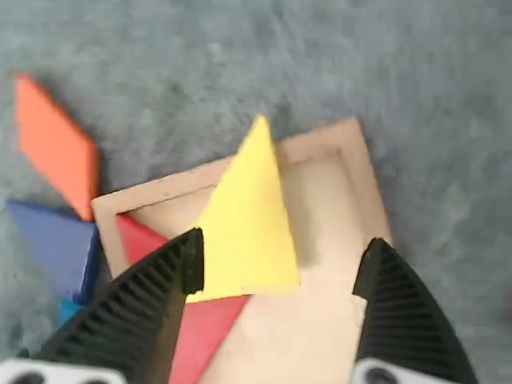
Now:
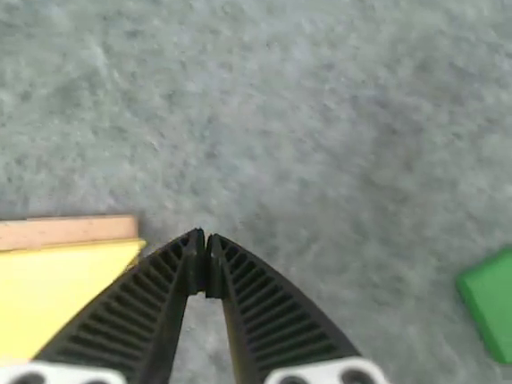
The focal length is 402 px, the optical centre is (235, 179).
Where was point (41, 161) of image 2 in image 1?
[258, 94]
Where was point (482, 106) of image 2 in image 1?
out of view
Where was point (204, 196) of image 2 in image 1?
[413, 82]
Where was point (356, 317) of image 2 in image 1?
out of view
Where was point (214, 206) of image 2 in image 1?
[426, 89]
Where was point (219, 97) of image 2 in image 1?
out of view
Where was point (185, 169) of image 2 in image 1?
[388, 62]
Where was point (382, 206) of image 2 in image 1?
out of view
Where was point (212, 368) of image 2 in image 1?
[463, 235]
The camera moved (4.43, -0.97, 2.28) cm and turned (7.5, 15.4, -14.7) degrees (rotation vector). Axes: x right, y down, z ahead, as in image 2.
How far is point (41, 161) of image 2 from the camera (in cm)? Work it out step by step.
Same point in image 1: (258, 94)
Lens distortion: small
Corrected for the turn = (258, 94) rotated by (-7.5, -15.4, 14.7) degrees = (165, 141)
Parallax in x = 165 - 41 = 124 px
Pixels from centre = 165 - 235 = -70 px
Depth = (focal length · move right - pixels from centre · move ahead) / parallax = (402 · 4.43 - (-70) · 2.28) / 124 = (1780.86 - (-159.6)) / 124 = 1940.46 / 124 = 15.6 cm
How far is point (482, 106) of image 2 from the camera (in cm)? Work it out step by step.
Same point in image 1: out of view, so can't triangulate
Estimated depth ≈ 17.7 cm
